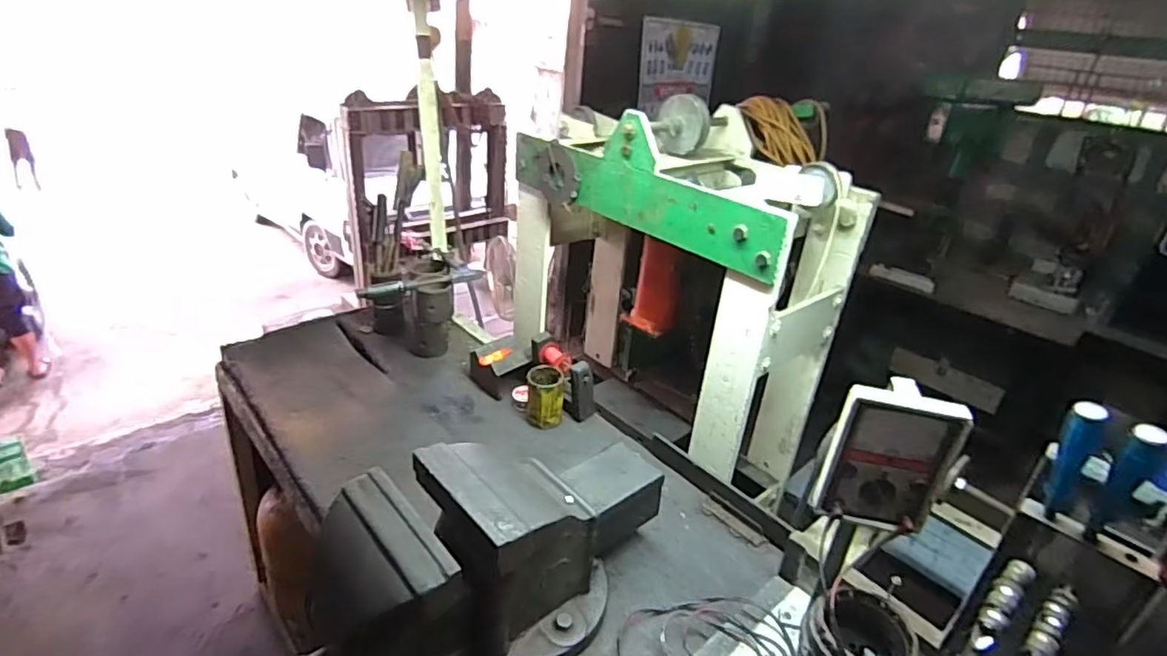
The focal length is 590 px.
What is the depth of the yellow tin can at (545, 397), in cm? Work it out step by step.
Edge pixels: (546, 364), (545, 429)
Real size ≈ 14.0 cm
Apparent size = √((546 − 545)² + (429 − 364)²) = 65 px
Depth = focal length × real size / apparent size = 590 × 14.0 / 65 = 127.1 cm
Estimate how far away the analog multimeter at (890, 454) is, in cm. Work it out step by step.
Edge pixels: (909, 380), (845, 519)
Real size ≈ 18.1 cm
Apparent size = √((909 − 845)² + (519 − 380)²) = 153 px
Depth = focal length × real size / apparent size = 590 × 18.1 / 153 = 69.8 cm
